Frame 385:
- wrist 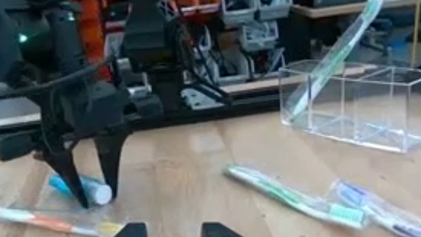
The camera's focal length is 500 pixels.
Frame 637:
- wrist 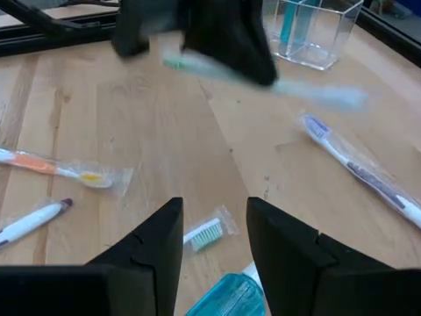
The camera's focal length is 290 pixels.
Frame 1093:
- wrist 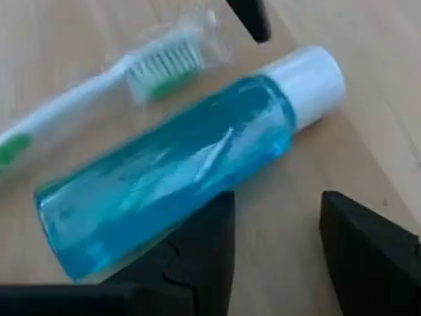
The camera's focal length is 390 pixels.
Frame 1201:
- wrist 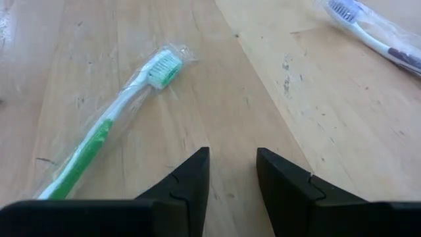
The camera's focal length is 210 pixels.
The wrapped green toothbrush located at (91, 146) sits 113 millimetres from the camera.
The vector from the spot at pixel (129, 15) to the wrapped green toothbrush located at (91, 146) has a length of 128 millimetres.
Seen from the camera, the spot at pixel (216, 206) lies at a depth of 100 millimetres.
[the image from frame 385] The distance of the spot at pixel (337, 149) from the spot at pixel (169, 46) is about 264 millimetres.
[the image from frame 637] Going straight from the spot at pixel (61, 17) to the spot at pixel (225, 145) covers 457 millimetres.
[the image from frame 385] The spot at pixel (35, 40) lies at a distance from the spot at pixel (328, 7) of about 2043 millimetres.
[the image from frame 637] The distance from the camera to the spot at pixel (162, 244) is 67 millimetres.
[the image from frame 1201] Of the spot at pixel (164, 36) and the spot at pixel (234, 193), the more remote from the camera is the spot at pixel (164, 36).
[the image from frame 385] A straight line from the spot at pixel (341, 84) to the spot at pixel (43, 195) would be 380 millimetres long.
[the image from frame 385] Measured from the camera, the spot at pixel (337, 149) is 613 millimetres away.
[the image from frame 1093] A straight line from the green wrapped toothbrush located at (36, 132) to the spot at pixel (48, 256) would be 43 millimetres long.
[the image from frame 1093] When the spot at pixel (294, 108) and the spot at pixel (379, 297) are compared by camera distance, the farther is the spot at pixel (294, 108).
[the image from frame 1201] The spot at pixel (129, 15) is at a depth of 186 millimetres.
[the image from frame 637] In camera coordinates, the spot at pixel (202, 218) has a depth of 252 millimetres.
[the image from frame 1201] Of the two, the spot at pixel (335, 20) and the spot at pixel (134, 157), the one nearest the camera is the spot at pixel (134, 157).
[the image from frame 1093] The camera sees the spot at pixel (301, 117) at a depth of 110 millimetres.
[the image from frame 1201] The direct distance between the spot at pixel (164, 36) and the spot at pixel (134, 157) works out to 105 millimetres.
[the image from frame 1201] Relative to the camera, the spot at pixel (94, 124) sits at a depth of 123 millimetres.
